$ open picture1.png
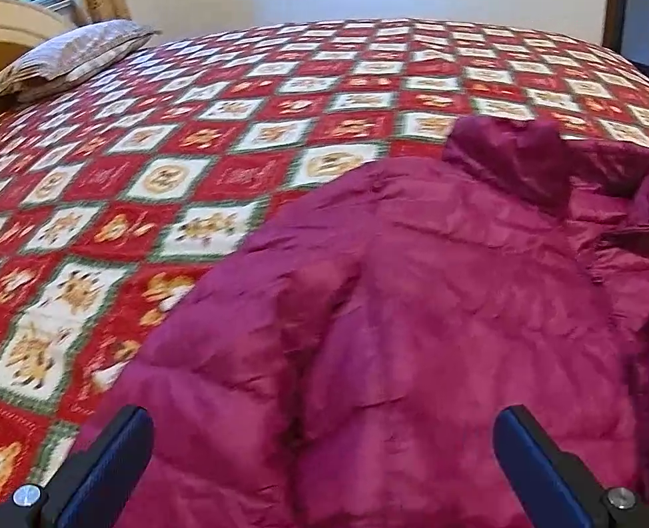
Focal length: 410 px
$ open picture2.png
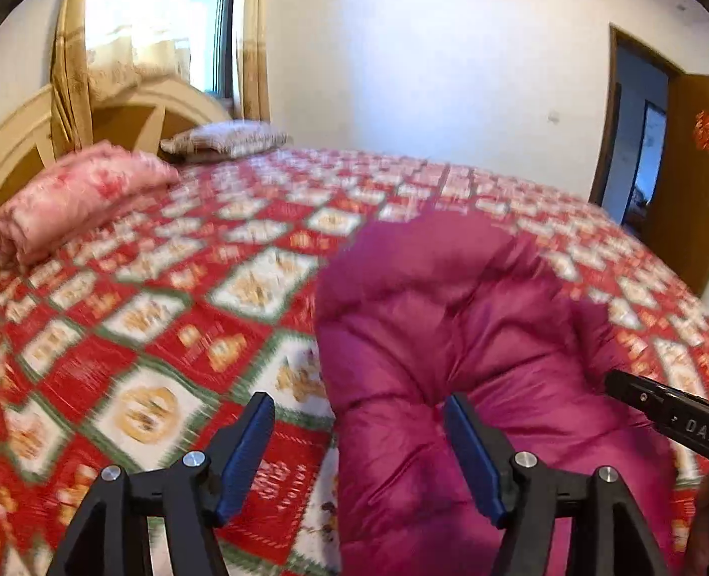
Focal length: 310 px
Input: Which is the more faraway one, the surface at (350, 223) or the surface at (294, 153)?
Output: surface at (294, 153)
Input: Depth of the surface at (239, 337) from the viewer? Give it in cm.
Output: 26.2
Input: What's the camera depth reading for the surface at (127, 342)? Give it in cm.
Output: 23.0
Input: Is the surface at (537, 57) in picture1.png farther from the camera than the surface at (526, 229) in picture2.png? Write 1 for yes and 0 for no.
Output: 1
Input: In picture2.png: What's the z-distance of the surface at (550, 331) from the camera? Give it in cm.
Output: 16.9
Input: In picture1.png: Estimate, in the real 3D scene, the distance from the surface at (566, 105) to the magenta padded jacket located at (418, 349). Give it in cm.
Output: 54.4
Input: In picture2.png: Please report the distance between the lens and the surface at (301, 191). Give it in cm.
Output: 67.2
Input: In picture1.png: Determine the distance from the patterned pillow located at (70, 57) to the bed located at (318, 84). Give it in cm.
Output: 90.3
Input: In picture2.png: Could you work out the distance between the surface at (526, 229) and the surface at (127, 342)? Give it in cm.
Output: 68.2
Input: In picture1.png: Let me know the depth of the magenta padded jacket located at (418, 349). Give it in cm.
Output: 17.5
